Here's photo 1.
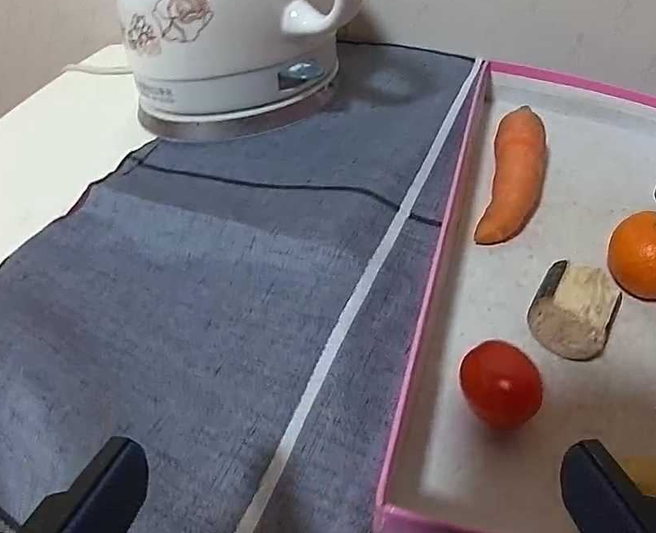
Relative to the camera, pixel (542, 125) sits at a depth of 25.2 cm.
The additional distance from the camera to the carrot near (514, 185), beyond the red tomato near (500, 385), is 7.9 cm.
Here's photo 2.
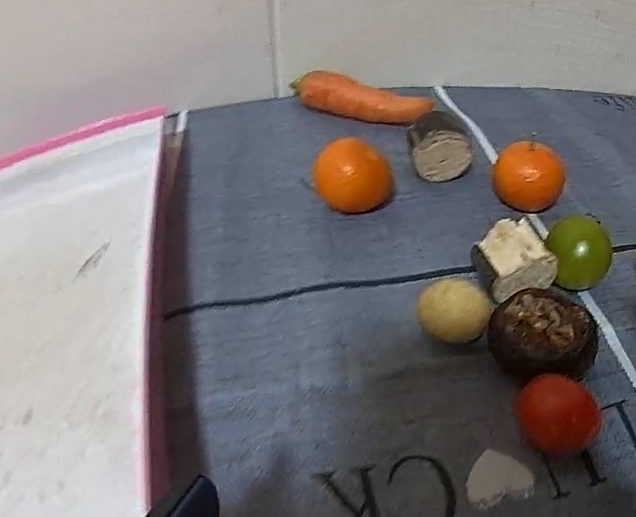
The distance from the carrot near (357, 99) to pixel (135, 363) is 22.4 cm.
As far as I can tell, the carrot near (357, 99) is 33.2 cm from the camera.
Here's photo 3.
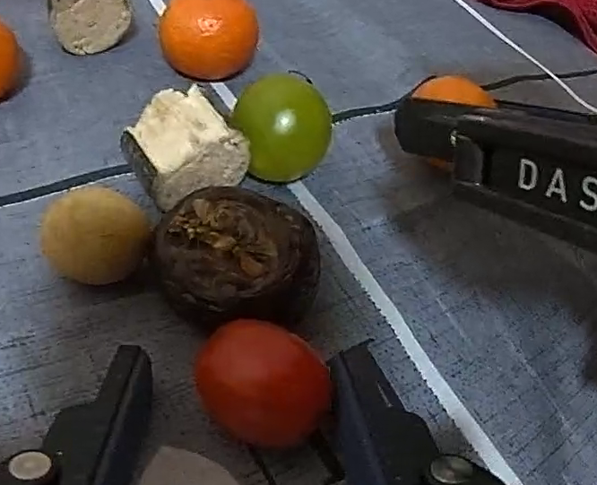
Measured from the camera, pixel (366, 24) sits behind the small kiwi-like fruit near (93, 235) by 13.5 cm.
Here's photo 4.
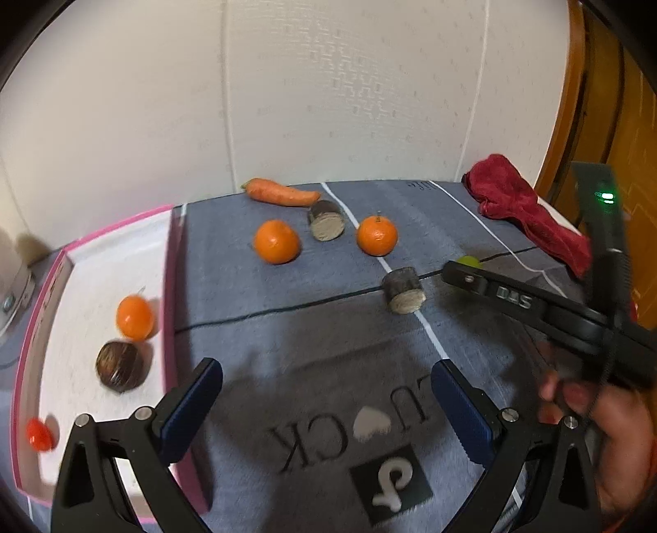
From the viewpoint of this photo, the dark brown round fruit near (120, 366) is 12.0 cm away.
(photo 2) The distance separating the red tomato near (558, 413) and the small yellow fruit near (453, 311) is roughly 5.6 cm.
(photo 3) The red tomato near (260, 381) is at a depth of 11.1 cm.
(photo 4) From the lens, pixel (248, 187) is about 29.3 cm away.
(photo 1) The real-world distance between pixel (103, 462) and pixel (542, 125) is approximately 26.1 cm.
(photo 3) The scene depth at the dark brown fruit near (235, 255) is 13.0 cm.
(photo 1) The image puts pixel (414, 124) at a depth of 30.2 cm.
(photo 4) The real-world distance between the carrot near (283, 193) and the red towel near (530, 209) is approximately 40.6 cm.
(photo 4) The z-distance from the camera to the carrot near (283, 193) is 28.6 cm.
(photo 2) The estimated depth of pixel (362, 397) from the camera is 17.9 cm.
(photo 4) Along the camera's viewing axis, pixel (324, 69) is 22.6 cm out.
